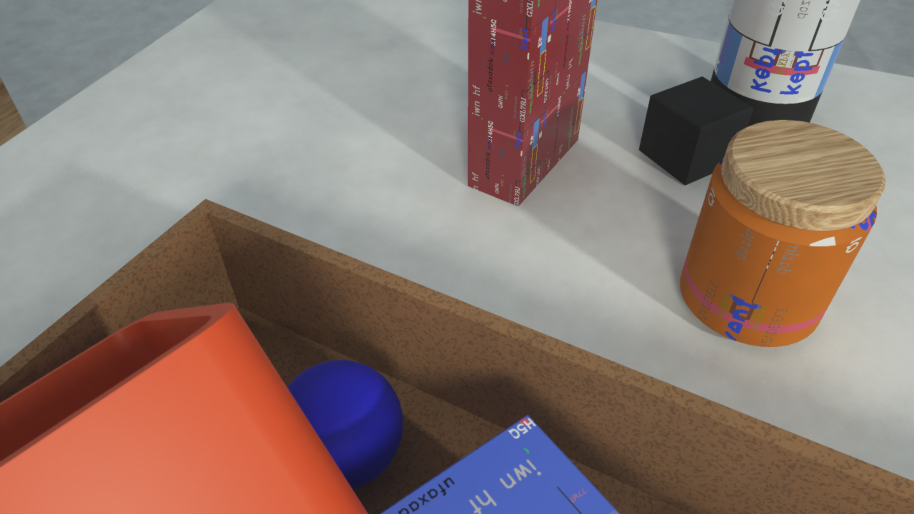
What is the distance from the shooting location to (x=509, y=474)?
25.1cm

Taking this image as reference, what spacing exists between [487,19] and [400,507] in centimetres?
26.8

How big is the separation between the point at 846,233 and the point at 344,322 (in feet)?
0.80

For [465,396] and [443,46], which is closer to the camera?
[465,396]

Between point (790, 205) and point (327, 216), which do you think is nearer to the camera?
point (790, 205)

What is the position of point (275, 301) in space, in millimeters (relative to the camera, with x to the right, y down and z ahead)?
(-98, 24, 381)

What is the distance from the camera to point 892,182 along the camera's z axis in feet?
1.60

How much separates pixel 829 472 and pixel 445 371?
0.17 meters

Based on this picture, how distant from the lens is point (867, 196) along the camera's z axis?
0.32m

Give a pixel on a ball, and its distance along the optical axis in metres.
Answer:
[351,416], 0.293 metres

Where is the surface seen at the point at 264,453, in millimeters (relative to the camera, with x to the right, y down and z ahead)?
(-49, 50, 181)

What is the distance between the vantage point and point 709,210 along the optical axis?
36.1cm

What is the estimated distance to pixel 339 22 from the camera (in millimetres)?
660

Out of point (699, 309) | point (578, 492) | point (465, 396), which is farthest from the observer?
point (699, 309)

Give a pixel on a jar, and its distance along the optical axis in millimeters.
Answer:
(780, 230), 329 millimeters

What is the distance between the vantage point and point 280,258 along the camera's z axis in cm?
34.9

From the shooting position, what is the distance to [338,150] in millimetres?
517

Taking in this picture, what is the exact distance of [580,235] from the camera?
0.45m

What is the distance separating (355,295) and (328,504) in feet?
0.51
